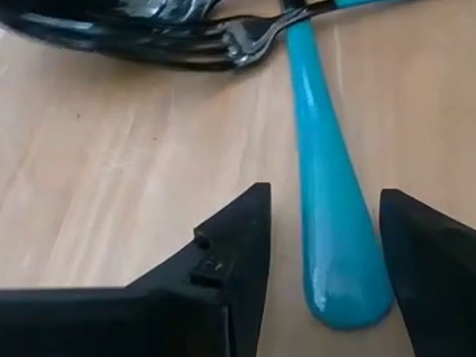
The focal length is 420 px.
If the blue handle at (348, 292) were pushed directly toward the centre of the photo, which way would it move in the image, left or right?
Options: right | left
-> left
Assuming grippers parked at each side edge of the image and the closer one picks things up, will the right gripper pick up the blue handle?
Options: no | yes
-> yes
